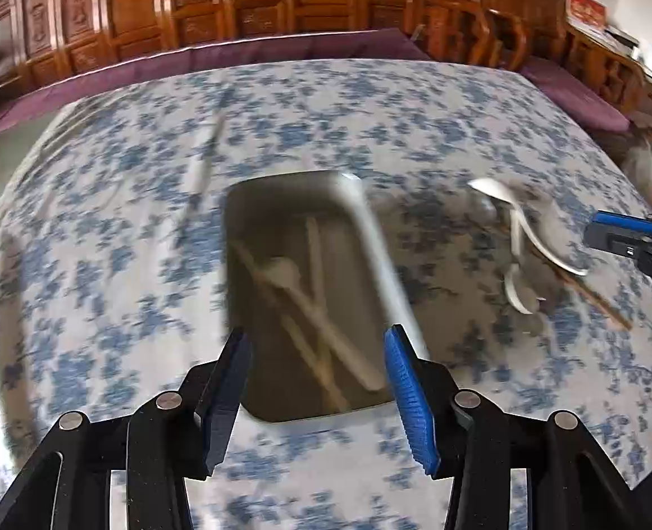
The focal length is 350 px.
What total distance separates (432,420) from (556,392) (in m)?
0.249

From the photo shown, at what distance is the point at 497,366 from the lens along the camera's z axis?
0.836 ft

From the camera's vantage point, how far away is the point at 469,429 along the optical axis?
7.1 cm

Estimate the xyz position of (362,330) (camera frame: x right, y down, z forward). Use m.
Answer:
(0.029, 0.053, 0.274)

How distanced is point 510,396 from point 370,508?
0.460ft

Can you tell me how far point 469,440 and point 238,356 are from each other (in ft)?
0.240

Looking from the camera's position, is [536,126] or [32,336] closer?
[32,336]

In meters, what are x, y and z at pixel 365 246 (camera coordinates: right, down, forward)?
(0.037, -0.017, 0.319)

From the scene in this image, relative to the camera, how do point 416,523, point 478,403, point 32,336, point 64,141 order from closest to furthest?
point 478,403, point 416,523, point 32,336, point 64,141

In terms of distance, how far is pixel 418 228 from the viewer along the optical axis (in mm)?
342

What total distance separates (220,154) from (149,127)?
0.535 feet

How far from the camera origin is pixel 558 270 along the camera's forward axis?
1.026ft

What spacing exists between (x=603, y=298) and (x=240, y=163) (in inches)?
17.97

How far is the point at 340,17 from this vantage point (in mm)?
1033

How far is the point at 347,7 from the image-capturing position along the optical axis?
3.300 ft

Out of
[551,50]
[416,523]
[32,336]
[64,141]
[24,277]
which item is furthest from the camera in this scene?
[551,50]

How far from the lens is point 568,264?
318 millimetres

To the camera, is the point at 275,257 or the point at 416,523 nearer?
the point at 416,523

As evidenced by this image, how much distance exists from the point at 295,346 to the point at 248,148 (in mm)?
270

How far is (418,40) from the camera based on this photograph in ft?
3.246

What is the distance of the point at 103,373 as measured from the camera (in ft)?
0.777

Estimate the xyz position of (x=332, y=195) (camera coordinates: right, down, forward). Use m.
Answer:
(0.007, -0.066, 0.324)

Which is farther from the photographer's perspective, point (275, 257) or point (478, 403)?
point (275, 257)
